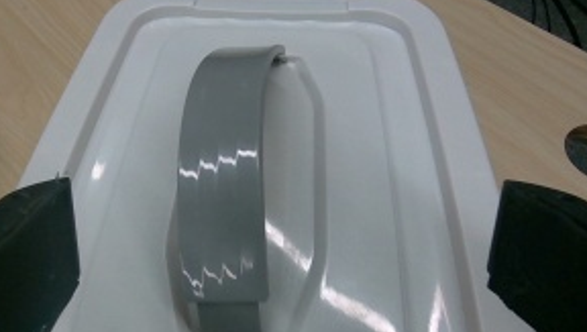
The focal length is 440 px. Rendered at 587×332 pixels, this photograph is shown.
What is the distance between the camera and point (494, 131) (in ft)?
1.167

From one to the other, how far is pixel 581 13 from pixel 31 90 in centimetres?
145.2

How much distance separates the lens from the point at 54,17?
395 mm

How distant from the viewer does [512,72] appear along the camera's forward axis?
385 mm

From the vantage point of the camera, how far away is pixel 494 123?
35.9 cm

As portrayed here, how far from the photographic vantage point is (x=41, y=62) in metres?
0.369

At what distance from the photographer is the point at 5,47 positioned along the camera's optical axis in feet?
1.230

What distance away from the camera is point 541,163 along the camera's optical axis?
344mm

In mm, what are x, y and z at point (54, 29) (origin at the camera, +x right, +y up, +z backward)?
(-222, 127, -387)

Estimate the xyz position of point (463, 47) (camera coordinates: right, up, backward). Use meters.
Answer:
(0.144, 0.101, -0.396)

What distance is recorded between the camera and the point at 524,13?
131.0cm

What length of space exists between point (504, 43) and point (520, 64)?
0.024 m

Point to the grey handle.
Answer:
[223,186]
